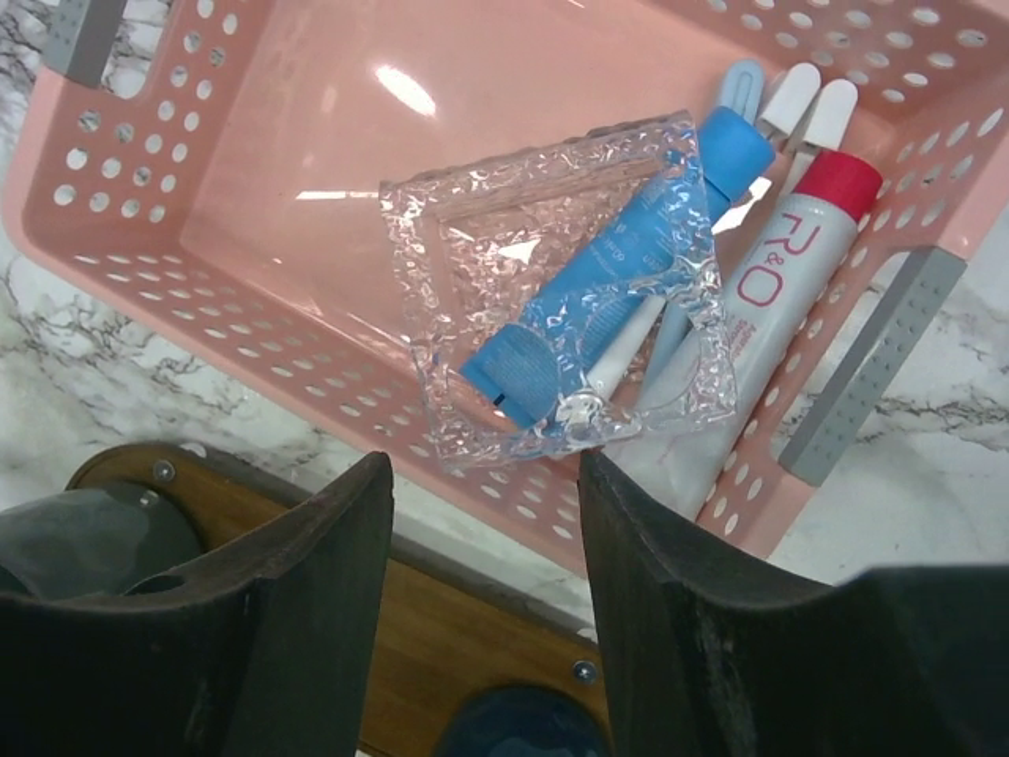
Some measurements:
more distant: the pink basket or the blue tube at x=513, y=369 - the pink basket
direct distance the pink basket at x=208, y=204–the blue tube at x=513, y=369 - 7.6 inches
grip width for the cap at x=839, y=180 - 1.0 inches
